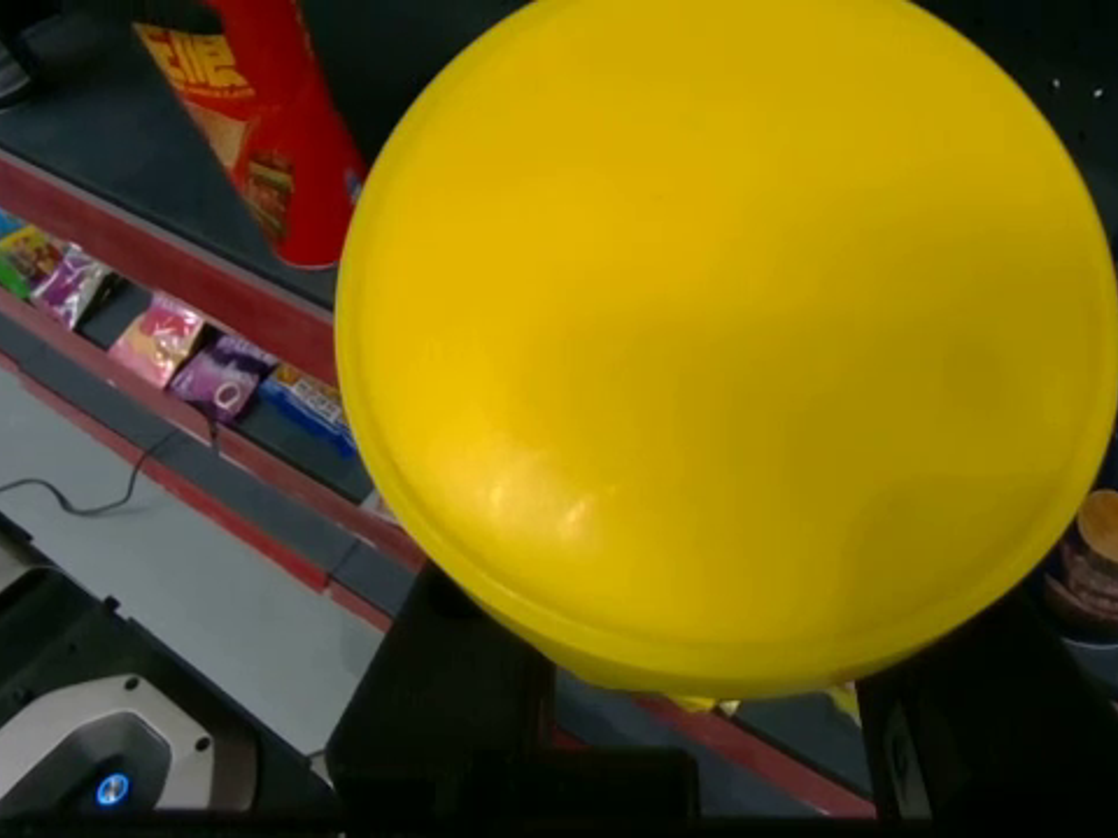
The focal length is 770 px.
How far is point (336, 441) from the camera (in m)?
0.84
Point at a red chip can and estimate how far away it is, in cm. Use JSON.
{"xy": [245, 77], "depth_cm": 31.6}
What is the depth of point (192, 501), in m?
1.34
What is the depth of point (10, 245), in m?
1.05
